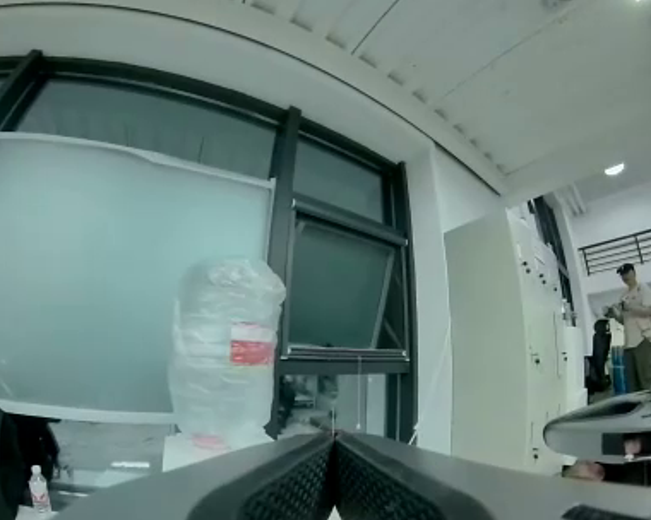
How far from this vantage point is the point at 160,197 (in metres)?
1.117

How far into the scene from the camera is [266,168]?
5.014ft

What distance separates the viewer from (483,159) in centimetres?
221.1

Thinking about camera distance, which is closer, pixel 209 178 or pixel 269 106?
pixel 209 178

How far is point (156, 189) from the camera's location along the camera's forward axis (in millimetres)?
1120

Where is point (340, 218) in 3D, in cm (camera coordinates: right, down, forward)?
(8.3, -24.4, 150.2)

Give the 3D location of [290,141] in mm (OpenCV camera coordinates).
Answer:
(-208, -719, 1518)

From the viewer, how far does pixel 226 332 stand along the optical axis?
0.534 meters

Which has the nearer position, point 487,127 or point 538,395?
point 538,395

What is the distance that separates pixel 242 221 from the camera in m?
1.299

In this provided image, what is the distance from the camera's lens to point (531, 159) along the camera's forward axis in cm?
212.5

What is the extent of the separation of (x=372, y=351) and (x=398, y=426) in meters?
0.588

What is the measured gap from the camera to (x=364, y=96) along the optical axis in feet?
5.185

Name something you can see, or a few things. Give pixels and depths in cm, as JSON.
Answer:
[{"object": "wrapped bottle", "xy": [226, 346], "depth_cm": 52.3}]

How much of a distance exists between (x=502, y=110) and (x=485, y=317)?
67.13 inches

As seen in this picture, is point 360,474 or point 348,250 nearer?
point 360,474

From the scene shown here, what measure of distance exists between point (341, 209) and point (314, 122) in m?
0.696

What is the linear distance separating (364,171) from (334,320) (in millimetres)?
1191
